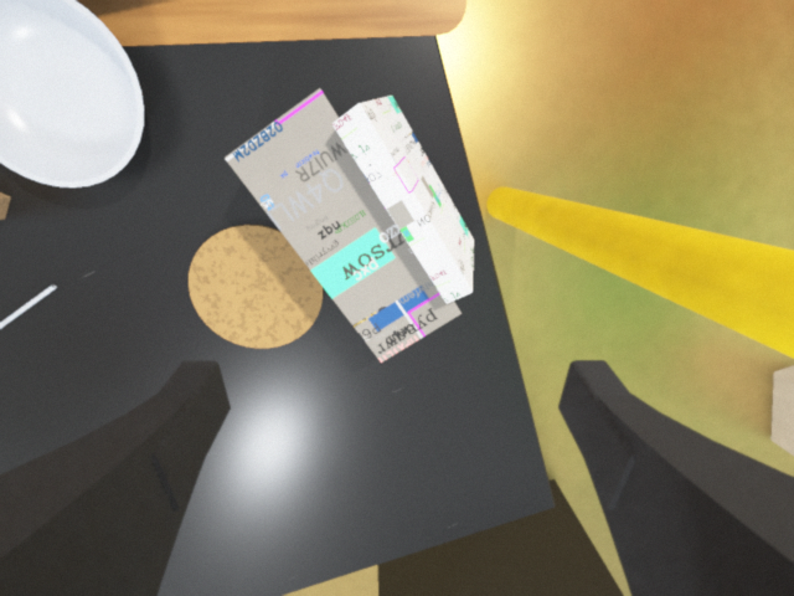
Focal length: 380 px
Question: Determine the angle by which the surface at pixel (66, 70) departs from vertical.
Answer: 90 degrees

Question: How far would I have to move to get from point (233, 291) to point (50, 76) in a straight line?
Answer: 153 millimetres

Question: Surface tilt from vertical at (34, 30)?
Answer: 53 degrees

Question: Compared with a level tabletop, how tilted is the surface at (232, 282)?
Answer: 0 degrees

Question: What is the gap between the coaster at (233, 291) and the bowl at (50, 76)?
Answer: 59 millimetres

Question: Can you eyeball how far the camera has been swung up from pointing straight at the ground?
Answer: 21 degrees

